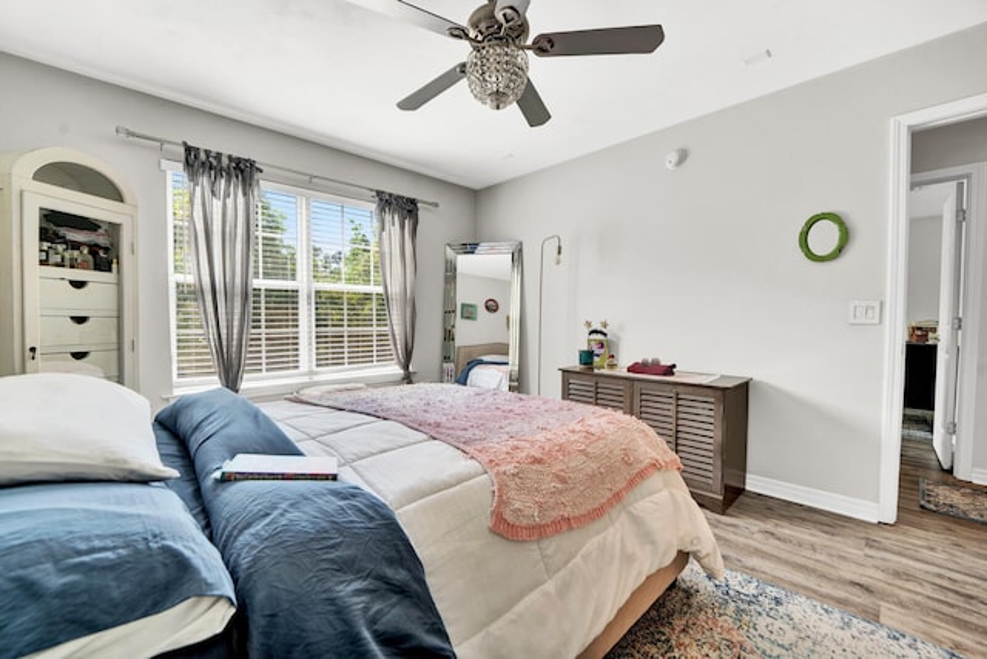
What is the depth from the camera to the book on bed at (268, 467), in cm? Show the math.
Opposite edges: (217, 469), (339, 469)
Actual size across the line of sight: about 29.0 cm
Size in the image = 339 - 217 = 122 px
Focal length: about 430 px
Depth = focal length * actual size / size in the image = 430 * 29.0 / 122 = 102.2 cm
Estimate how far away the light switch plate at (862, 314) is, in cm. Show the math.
Opposite edges: (848, 312), (881, 312)
Actual size across the line of sight: about 19.1 cm
Size in the image = 881 - 848 = 33 px
Depth = focal length * actual size / size in the image = 430 * 19.1 / 33 = 248.9 cm
